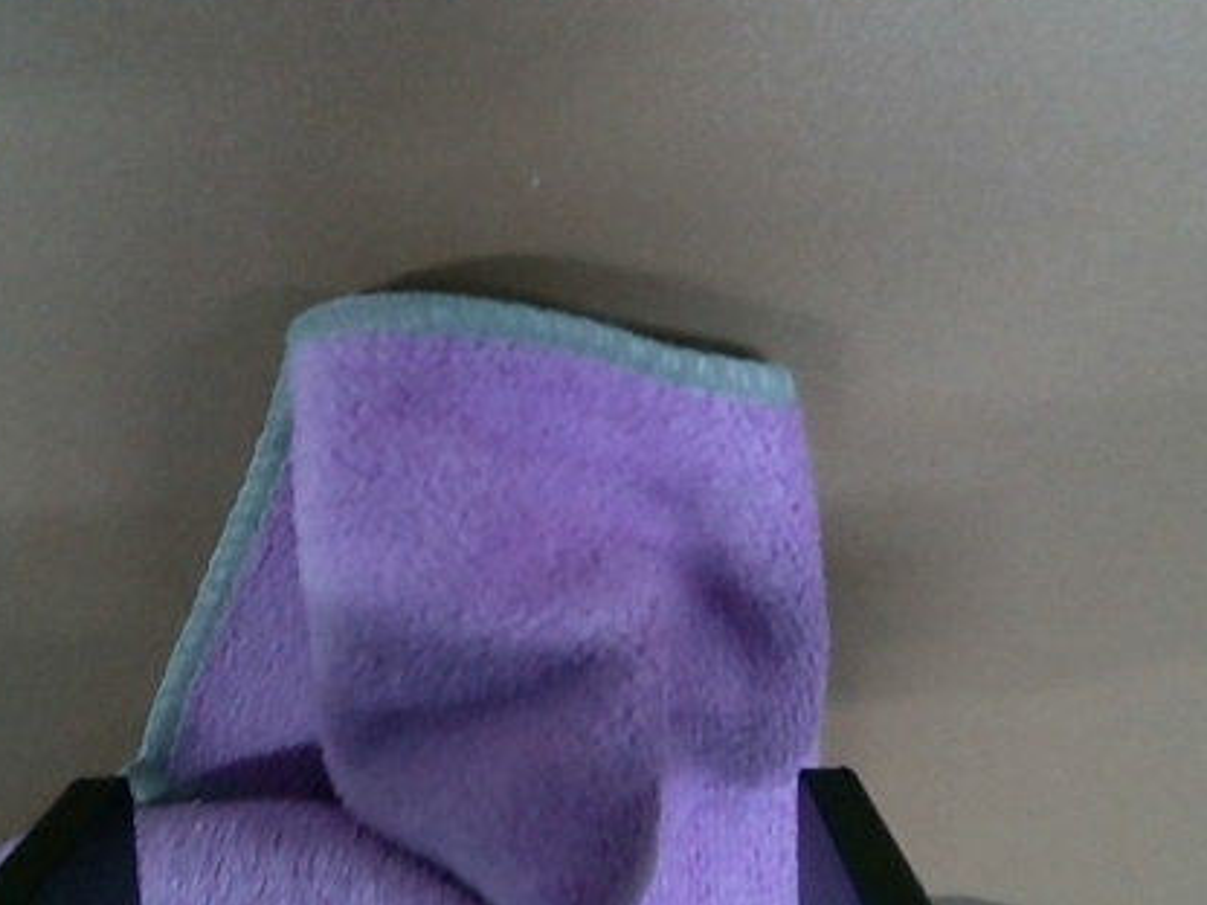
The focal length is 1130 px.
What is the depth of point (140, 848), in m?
0.16
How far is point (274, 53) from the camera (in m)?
0.15
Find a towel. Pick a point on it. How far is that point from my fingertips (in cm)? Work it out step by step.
Where the fingertips would meet: at (472, 787), depth: about 16.4 cm
Towel: at (485, 720), depth: about 15.6 cm
Ahead = object depth - fingertip depth = 15.6 - 16.4 = -0.8 cm
Right of the fingertips: about 0.2 cm
Down from the fingertips: about -1.2 cm
Total distance = sqrt(ahead^2 + right^2 + down^2) = sqrt((-0.8)^2 + 0.2^2 + (-1.2)^2) = 1.5 cm
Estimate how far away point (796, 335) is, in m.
0.17
